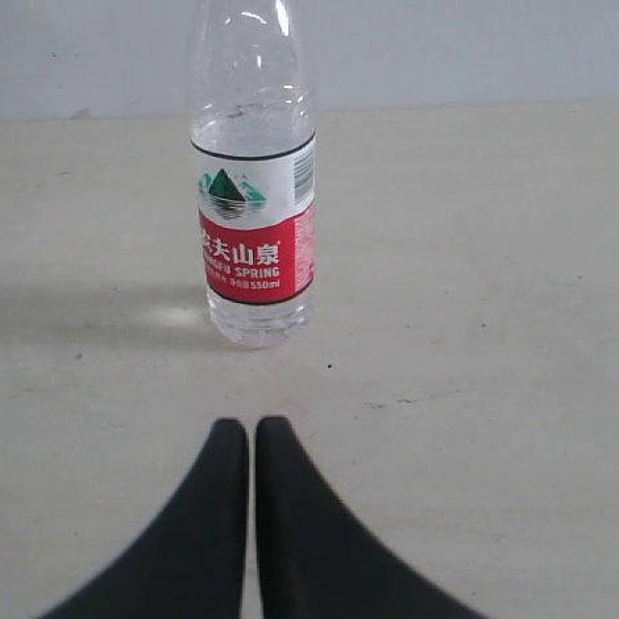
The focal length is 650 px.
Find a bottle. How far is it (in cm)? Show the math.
Location: (252, 95)
Edge pixels: (195, 173), (314, 173)
Span in pixels = 314 − 195 = 119 px
Actual span ≈ 6.2 cm
Depth = focal length × actual span / span in pixels = 650 × 6.2 / 119 = 33.9 cm
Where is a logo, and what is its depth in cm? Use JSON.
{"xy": [228, 198], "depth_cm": 33.2}
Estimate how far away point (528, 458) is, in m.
0.315
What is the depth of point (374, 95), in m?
0.647
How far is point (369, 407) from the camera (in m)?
0.346
